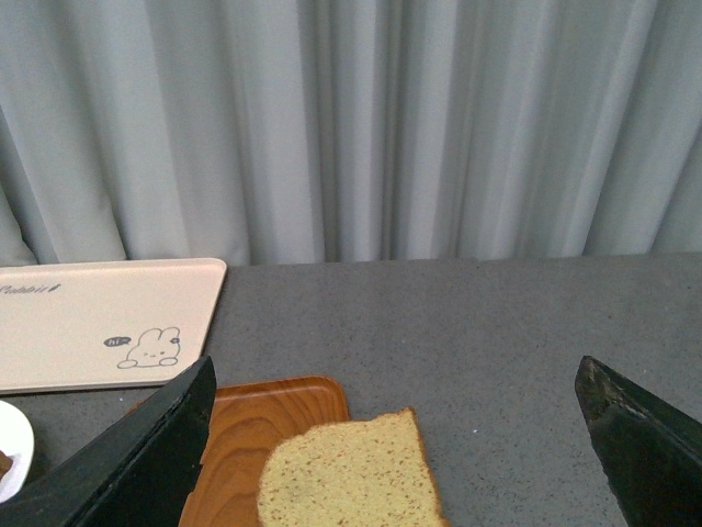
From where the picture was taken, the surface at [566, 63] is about 614 mm away.
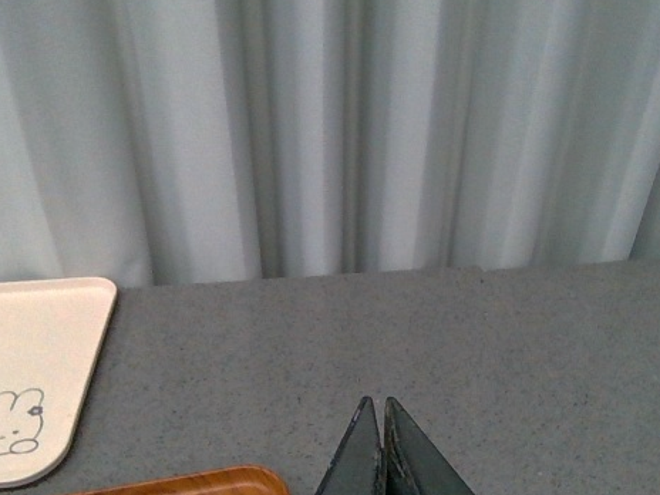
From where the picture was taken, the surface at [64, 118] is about 528 mm away.
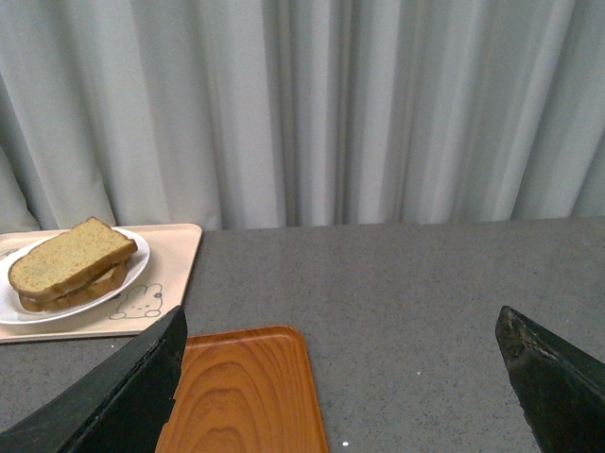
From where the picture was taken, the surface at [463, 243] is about 662 mm away.
